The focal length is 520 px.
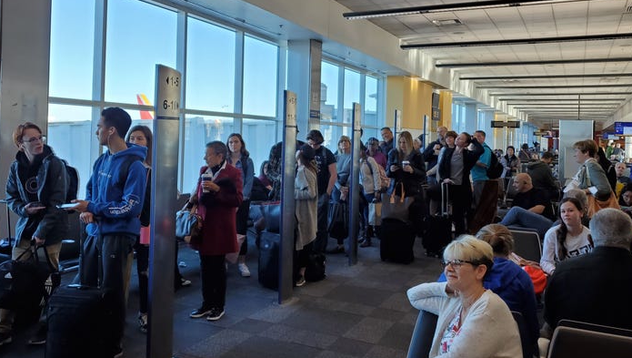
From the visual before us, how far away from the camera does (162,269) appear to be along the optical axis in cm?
315

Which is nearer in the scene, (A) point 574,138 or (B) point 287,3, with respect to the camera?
(B) point 287,3

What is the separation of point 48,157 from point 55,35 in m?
2.85

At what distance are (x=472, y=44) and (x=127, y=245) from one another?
10.6 m

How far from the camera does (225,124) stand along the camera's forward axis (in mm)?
8948

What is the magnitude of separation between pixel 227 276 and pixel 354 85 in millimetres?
9414

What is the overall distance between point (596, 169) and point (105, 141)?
414cm

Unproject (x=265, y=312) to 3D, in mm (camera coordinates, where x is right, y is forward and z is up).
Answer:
(-412, 4289, -1101)

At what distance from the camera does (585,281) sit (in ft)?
7.23

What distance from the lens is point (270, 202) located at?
17.3 feet

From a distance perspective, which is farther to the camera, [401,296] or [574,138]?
[574,138]

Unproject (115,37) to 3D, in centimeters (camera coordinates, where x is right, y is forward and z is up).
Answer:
(-259, 679, 182)

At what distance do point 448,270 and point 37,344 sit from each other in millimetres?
2948

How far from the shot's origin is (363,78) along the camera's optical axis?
14.2 m

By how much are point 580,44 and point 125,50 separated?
10.7m

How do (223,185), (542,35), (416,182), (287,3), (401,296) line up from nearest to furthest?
(223,185), (401,296), (416,182), (287,3), (542,35)

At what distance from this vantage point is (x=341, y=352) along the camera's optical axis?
137 inches

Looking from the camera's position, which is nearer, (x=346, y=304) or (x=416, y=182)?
(x=346, y=304)

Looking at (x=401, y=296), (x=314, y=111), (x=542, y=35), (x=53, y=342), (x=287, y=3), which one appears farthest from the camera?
(x=542, y=35)

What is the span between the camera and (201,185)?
3.94 meters

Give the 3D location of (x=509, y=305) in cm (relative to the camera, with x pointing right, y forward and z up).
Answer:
(84, 225, -55)

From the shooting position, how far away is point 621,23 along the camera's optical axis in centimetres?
1065

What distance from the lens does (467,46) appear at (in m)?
13.2
